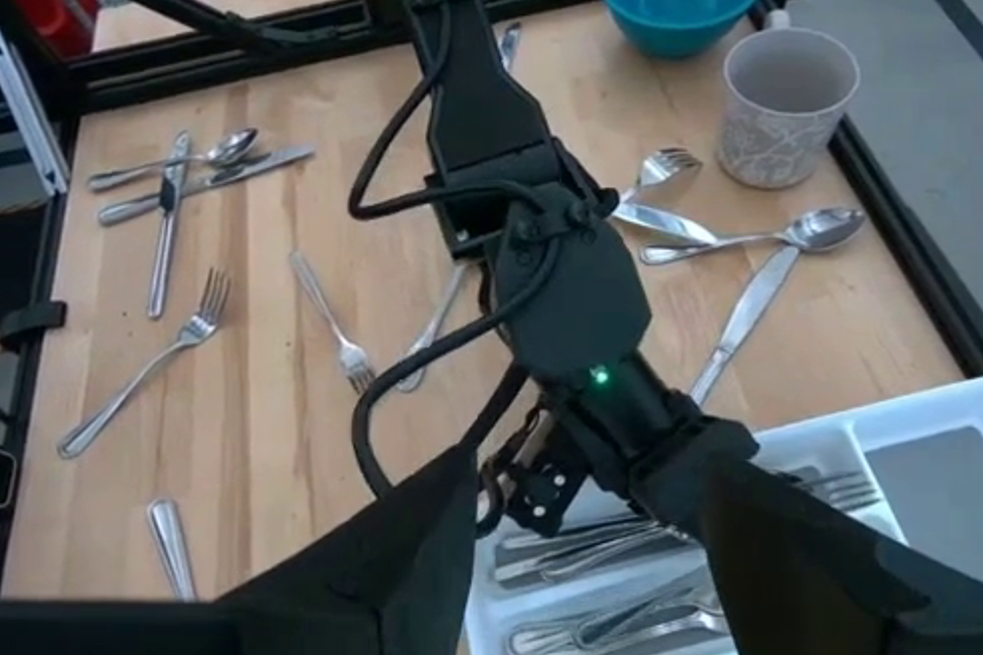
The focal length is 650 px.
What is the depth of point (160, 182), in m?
0.641
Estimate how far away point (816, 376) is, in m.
0.487
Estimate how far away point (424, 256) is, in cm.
57.1
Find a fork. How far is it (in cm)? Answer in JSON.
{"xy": [200, 326], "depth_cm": 55.0}
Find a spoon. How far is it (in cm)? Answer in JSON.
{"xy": [232, 146], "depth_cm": 63.8}
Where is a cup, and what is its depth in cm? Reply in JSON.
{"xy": [792, 72], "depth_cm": 54.2}
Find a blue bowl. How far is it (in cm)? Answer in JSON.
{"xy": [654, 28], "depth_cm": 60.0}
